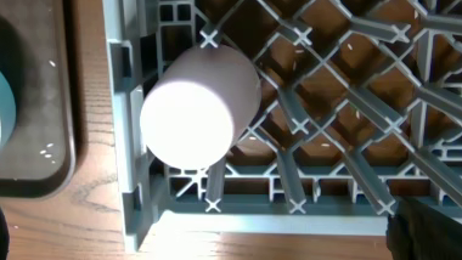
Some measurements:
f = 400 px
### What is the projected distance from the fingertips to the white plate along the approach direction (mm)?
I don't see any white plate in this image.

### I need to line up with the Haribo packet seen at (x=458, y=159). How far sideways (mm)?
I can't answer that: there isn't a Haribo packet in the photo.

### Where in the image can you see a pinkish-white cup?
(x=195, y=111)

